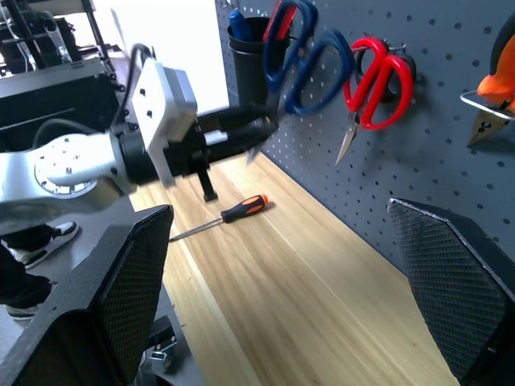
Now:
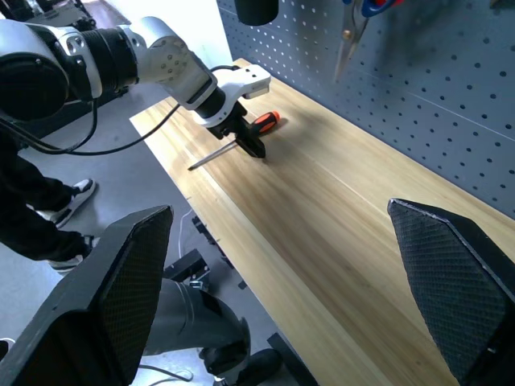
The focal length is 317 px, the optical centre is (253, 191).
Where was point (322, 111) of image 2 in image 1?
[310, 200]
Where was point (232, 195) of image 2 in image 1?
[206, 276]
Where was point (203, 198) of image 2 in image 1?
[177, 274]
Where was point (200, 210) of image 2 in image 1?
[171, 287]
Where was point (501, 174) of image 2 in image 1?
hidden
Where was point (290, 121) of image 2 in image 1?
[277, 206]
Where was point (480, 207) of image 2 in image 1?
hidden
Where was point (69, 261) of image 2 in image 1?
[29, 309]
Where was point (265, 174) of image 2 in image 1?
[244, 258]
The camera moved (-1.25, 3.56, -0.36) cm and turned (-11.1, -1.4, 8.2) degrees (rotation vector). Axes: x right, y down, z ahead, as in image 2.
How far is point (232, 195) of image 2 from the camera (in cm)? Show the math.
In image 1: (206, 276)
Lens distortion: small
Without the rotation = (206, 276) rotated by (11.1, 1.4, -8.2) degrees = (223, 218)
Shift in y = 218 - 195 = 23 px
Pixels from centre = 218 - 191 = 27 px
Depth = (focal length * move down - pixels from centre * move ahead) / shift = (317 * 3.56 - 27 * (-0.36)) / 23 = (1128.52 - (-9.72)) / 23 = 1138.24 / 23 = 49.5 cm
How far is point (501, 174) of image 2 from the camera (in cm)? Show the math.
In image 1: hidden, so can't triangulate
Depth by eye ≈ 36.6 cm
